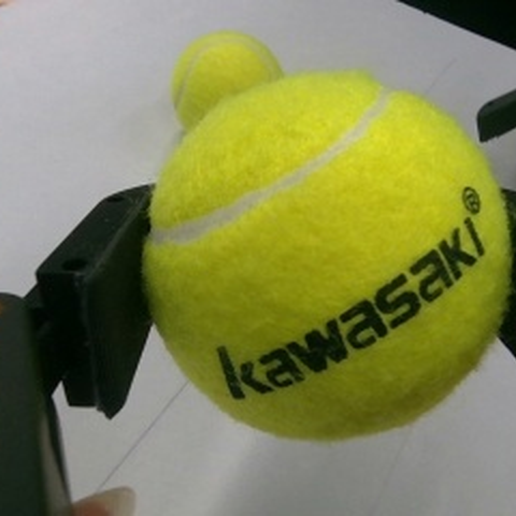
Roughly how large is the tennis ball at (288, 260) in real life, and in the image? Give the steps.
True size ≈ 5.5 cm
Endpoints: (144, 279), (509, 233)
Size in the image = √((509 - 144)² + (279 - 233)²) = 368 px
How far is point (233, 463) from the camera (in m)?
0.19
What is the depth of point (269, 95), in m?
0.07
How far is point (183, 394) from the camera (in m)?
0.20
